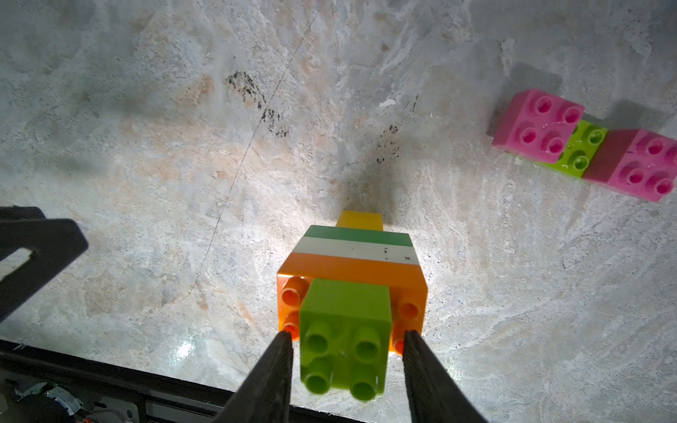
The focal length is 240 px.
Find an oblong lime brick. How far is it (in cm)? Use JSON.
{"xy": [583, 146], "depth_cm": 15.7}
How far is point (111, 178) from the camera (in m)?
0.199
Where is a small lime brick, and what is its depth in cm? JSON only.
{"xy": [343, 326], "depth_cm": 8.0}
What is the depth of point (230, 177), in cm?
19.1
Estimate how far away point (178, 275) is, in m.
0.217
